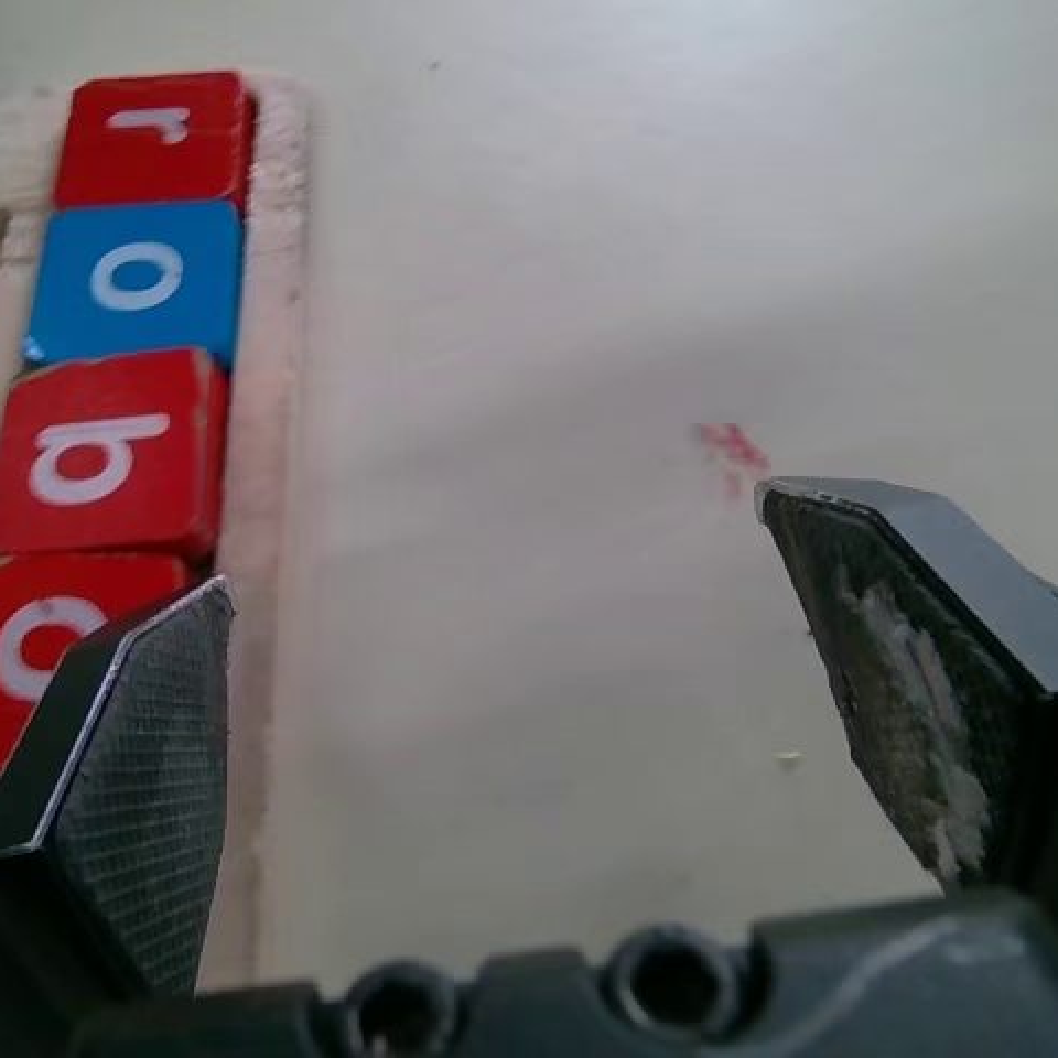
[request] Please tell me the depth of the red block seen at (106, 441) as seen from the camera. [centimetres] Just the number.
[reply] 11.9
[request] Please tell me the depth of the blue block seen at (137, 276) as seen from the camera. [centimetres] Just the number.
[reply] 13.2
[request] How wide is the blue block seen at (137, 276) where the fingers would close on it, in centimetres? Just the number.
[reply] 3.1
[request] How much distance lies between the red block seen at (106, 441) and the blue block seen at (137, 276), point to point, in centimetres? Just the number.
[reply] 3.0
